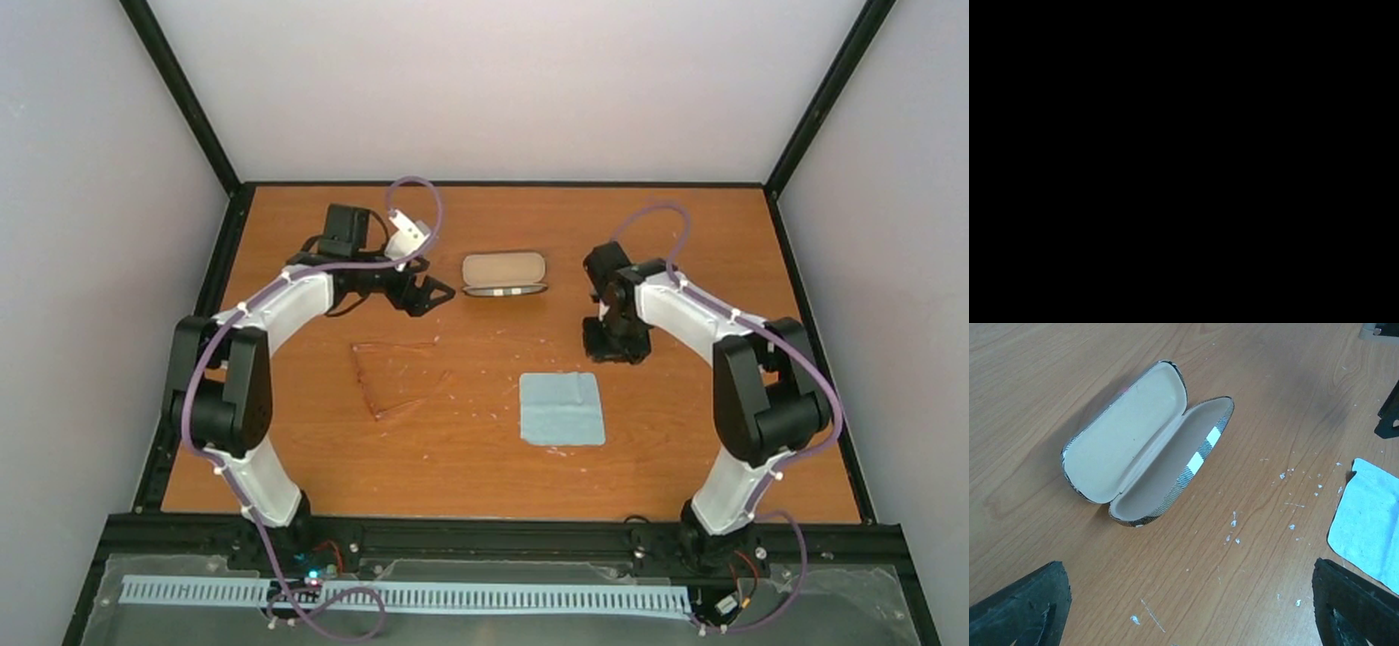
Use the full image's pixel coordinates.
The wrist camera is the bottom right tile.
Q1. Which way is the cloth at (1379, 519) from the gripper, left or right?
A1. For the cloth at (1379, 519), it's right.

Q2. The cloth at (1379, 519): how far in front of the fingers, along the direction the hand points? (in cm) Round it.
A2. 18 cm in the pointing direction.

